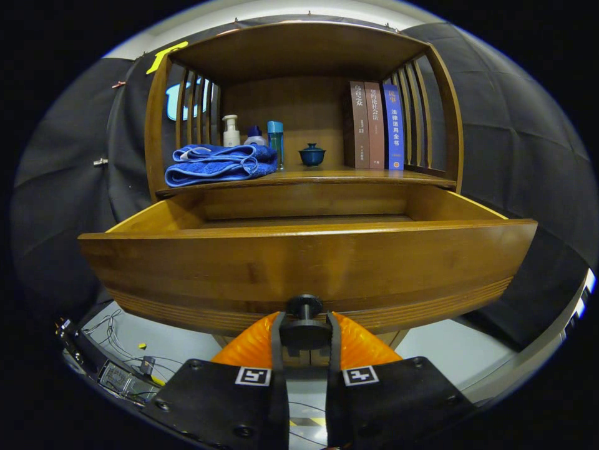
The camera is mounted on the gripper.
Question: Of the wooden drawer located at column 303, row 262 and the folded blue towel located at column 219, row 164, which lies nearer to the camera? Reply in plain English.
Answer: Looking at the wooden drawer located at column 303, row 262 and the folded blue towel located at column 219, row 164, the camera sits closer to the wooden drawer.

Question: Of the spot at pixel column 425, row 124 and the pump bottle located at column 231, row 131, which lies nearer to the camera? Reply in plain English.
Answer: Looking at the spot at pixel column 425, row 124 and the pump bottle located at column 231, row 131, the camera sits closer to the spot at pixel column 425, row 124.

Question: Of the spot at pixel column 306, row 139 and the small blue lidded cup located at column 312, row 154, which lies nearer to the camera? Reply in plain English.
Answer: Looking at the spot at pixel column 306, row 139 and the small blue lidded cup located at column 312, row 154, the camera sits closer to the small blue lidded cup located at column 312, row 154.

